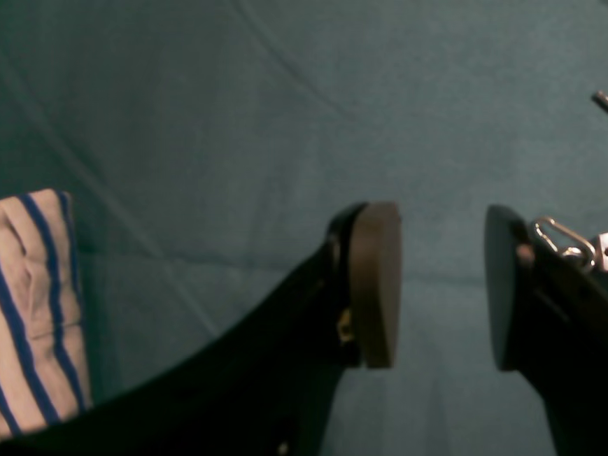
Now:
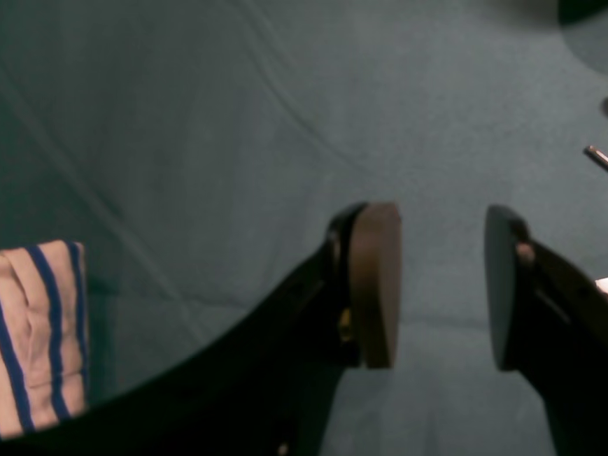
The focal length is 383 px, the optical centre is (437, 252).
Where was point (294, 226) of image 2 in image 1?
[282, 179]
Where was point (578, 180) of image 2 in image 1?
[585, 128]
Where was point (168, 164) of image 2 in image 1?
[143, 112]
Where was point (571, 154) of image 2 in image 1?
[578, 100]
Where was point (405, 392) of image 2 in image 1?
[402, 350]
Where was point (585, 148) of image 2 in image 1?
[594, 94]
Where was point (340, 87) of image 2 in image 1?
[326, 25]
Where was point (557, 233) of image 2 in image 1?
[562, 186]
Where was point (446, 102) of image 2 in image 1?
[443, 42]
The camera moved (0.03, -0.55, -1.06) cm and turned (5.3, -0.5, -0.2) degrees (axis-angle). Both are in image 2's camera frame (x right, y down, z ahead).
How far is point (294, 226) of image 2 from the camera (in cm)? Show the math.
Same point in image 1: (282, 179)
Lens distortion: small
Corrected for the turn = (282, 179) rotated by (-5.3, 0.5, 0.2) degrees = (288, 215)
Disparity in y = 215 − 226 = -11 px
Pixels from centre = 215 − 252 = -37 px
Depth = (focal length × move down − pixels from centre × move ahead) / disparity = (383 × (-0.55) − (-37) × (-1.06)) / (-11) = (-210.65 − 39.22) / (-11) = -249.87 / (-11) = 22.7 cm
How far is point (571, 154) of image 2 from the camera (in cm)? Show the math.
Same point in image 1: (578, 100)
Lens distortion: small
Corrected for the turn = (578, 100) rotated by (-5.3, 0.5, 0.2) degrees = (578, 140)
Disparity in y = 140 − 154 = -14 px
Pixels from centre = 140 − 252 = -112 px
Depth = (focal length × move down − pixels from centre × move ahead) / disparity = (383 × (-0.55) − (-112) × (-1.06)) / (-14) = (-210.65 − 118.72) / (-14) = -329.37 / (-14) = 23.5 cm
